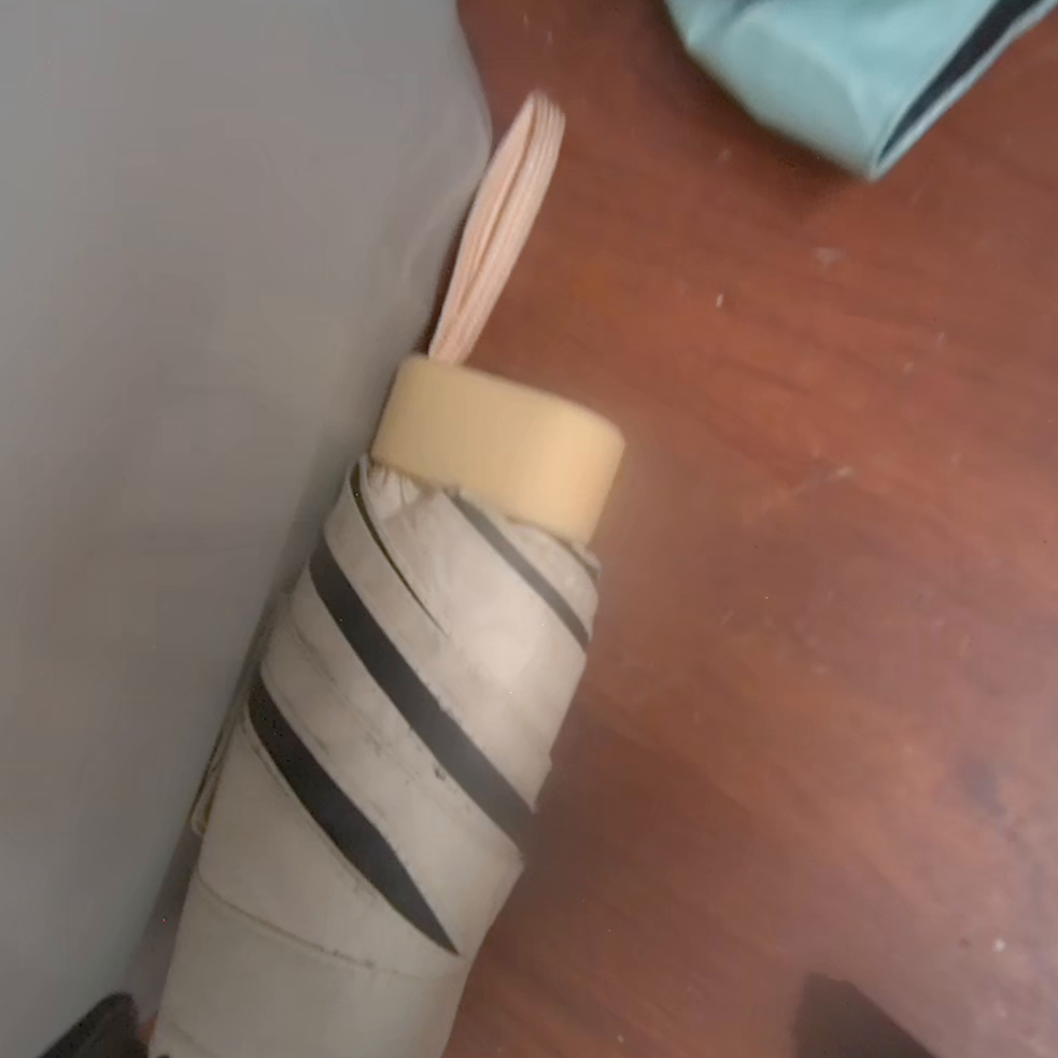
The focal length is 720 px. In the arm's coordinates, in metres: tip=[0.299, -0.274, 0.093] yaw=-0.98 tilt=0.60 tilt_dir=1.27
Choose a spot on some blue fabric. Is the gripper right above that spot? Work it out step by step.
Blue fabric: at (848, 32)
Spot straight below the gripper: (622, 827)
Gap right in the image ≈ 0.046 m
Gap up in the image ≈ 0.138 m
Image right, in the arm's axes = (cos(yaw), sin(yaw)) = (cos(-0.98), sin(-0.98)) = (0.557, -0.830)
Image up, in the arm's axes = (-sin(yaw), cos(yaw)) = (0.830, 0.557)
Move = gap right × image right + gap up × image up = 0.046 × (0.557, -0.830) + 0.138 × (0.830, 0.557) = (0.140, 0.039) m
Target = tip + move = (0.299, -0.274) + (0.140, 0.039) = (0.439, -0.235) m
Distance to move = √(0.140² + 0.039²) = 0.145 m
Lined up (within 0.02 m)? 0.145 ≥ 0.02, so no
